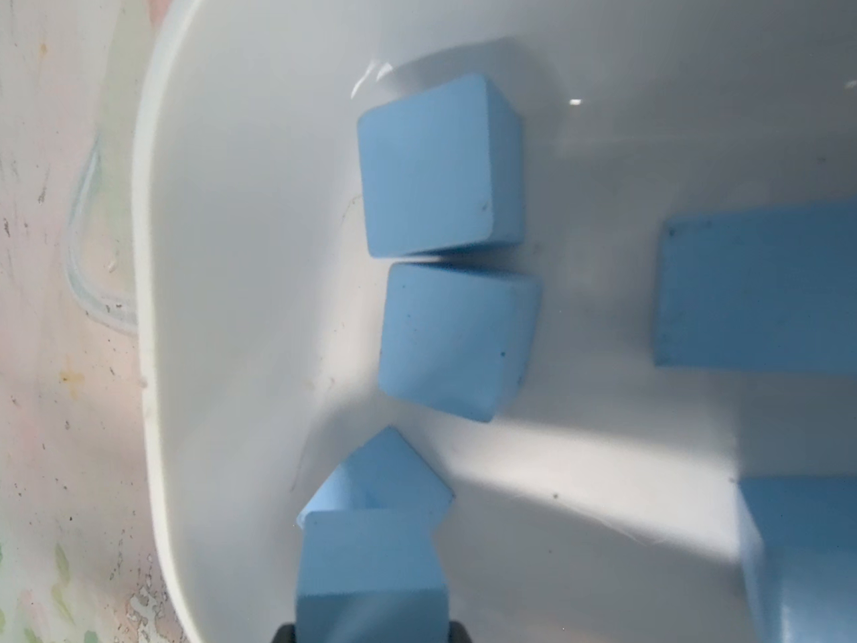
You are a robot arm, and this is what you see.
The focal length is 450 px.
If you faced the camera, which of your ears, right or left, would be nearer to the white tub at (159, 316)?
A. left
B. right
B
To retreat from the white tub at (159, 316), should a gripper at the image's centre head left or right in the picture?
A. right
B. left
A
